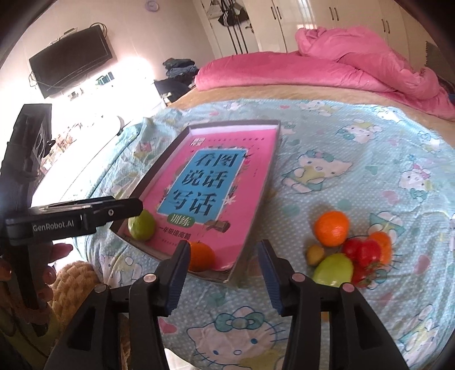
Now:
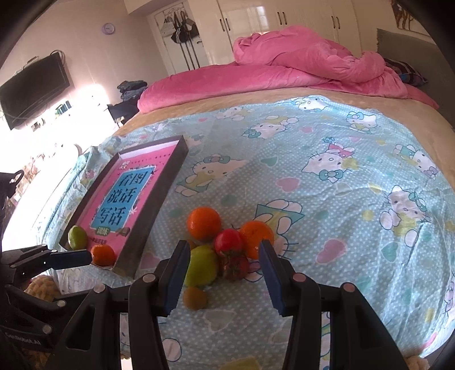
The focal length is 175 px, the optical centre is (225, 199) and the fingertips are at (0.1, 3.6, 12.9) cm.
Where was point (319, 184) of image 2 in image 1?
[411, 201]
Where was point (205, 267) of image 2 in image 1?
[344, 276]
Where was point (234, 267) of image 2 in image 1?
[368, 276]
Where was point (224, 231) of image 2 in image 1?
[364, 240]
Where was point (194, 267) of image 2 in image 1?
[338, 277]
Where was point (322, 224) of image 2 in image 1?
[417, 240]
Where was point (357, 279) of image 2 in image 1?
[435, 290]
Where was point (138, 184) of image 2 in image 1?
[228, 168]
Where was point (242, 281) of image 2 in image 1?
[365, 289]
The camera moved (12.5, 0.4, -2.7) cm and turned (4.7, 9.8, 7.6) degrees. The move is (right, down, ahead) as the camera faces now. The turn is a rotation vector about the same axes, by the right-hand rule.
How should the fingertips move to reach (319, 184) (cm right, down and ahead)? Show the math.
In image 1: (411, 201)
Lens distortion: too large to triangulate
Depth ~ 22.6 cm
Right of the camera ~ 13.5 cm
Down from the camera ~ -2.2 cm
Offset = (right, down, depth) - fingertips = (13.5, -2.2, 22.6) - (0.1, 3.6, 12.9) = (13.4, -5.8, 9.7) cm
If I closed now, would that point be between the fingertips? no
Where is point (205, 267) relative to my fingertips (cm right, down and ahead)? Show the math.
In image 1: (344, 276)
Lens distortion: too large to triangulate
Depth ~ 16.8 cm
Right of the camera ~ -2.0 cm
Down from the camera ~ 7.0 cm
Offset = (right, down, depth) - fingertips = (-2.0, 7.0, 16.8) - (0.1, 3.6, 12.9) = (-2.1, 3.4, 3.9) cm
If I closed now, would that point be between the fingertips? no
